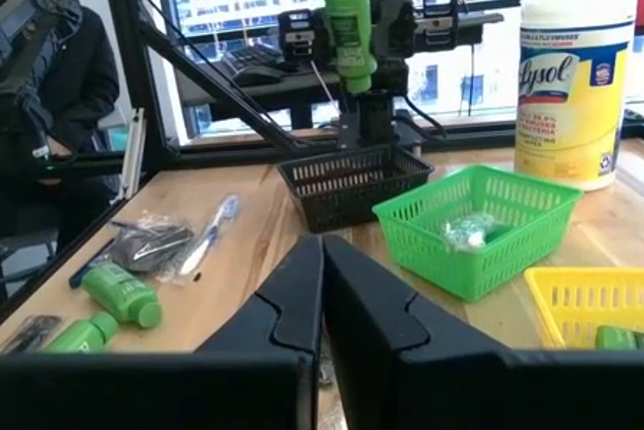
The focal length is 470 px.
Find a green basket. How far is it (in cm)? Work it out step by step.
Position in the image: (529, 204)
Opposite edges: (398, 264), (574, 189)
Size in the image = sqrt((574 - 398)^2 + (264 - 189)^2) = 191 px
Physical size: about 16.5 cm
Distance = focal length * physical size / size in the image = 470 * 16.5 / 191 = 40.6 cm
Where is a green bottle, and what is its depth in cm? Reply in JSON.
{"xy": [124, 295], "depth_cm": 39.5}
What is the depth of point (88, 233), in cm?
57.5
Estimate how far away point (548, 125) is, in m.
0.508
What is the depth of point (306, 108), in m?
1.053
